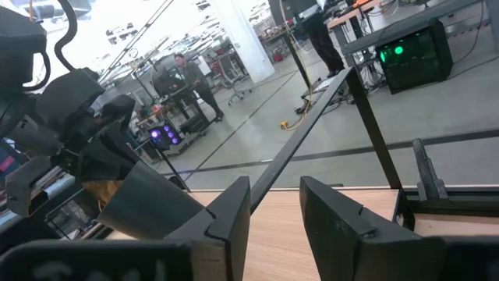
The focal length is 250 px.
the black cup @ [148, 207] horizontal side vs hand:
Left.
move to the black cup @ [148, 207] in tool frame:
Left by 0.129 m, down by 0.119 m and forward by 0.152 m.
